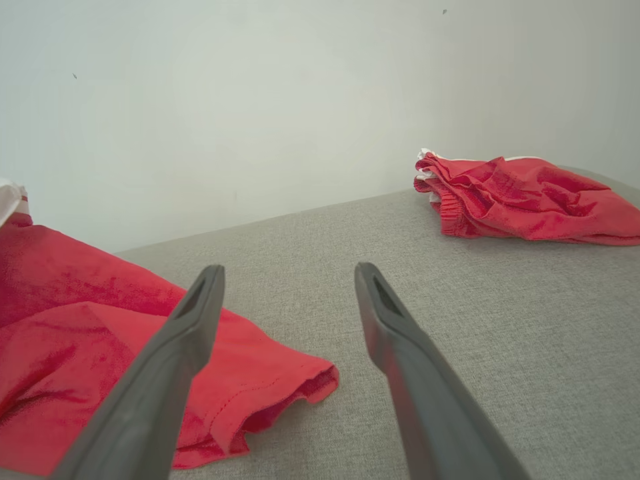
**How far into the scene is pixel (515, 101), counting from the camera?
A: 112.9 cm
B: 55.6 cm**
B

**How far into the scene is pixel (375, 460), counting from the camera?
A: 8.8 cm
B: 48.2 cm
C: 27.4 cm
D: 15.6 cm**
D

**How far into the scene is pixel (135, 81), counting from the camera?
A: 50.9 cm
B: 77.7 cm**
A

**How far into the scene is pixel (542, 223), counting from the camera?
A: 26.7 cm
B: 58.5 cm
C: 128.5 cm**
A

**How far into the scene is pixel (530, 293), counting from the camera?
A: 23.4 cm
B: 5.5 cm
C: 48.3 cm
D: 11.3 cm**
A

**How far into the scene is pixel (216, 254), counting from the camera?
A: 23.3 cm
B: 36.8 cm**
B

